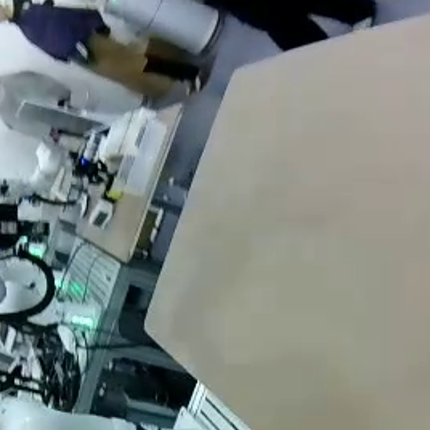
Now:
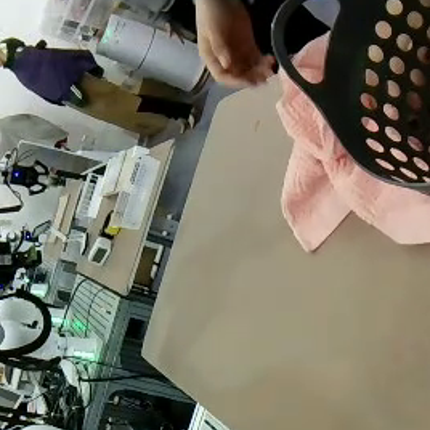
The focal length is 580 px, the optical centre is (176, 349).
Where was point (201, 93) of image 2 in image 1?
[209, 57]
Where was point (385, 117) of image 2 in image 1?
moved
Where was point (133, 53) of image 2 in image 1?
[142, 13]
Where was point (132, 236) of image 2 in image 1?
[135, 201]
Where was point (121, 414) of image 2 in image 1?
[116, 381]
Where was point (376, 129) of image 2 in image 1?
moved
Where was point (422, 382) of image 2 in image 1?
out of view
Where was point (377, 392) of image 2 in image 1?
[394, 395]
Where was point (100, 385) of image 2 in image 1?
[97, 353]
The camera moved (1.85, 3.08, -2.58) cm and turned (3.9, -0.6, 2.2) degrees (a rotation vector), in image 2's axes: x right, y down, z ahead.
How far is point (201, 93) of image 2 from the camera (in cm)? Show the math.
In image 1: (209, 57)
Lens distortion: too large to triangulate
Depth by eye ≈ 422.6 cm
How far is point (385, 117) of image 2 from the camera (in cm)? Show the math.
In image 1: it moved, so can't triangulate
Depth by eye ≈ 38.6 cm
